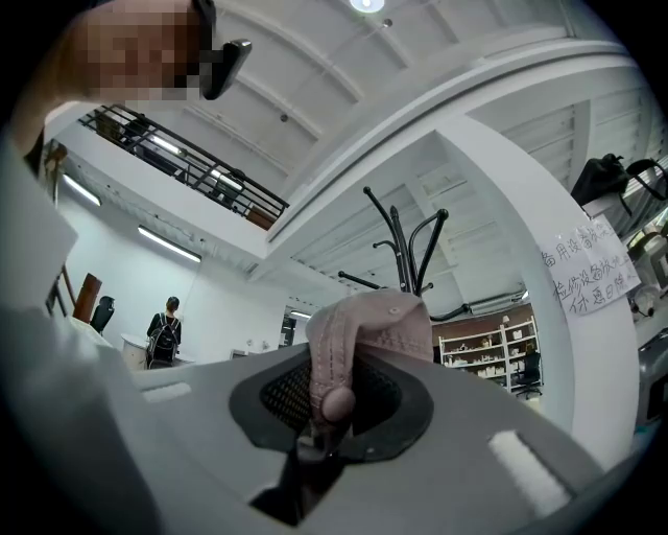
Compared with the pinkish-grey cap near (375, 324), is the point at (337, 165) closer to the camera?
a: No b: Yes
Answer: a
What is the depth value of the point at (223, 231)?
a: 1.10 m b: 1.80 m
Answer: b
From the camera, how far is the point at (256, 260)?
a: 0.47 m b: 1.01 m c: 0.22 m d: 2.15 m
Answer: d
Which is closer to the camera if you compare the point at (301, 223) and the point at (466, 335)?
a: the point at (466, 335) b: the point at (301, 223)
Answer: b
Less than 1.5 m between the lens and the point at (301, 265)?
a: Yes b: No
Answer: b
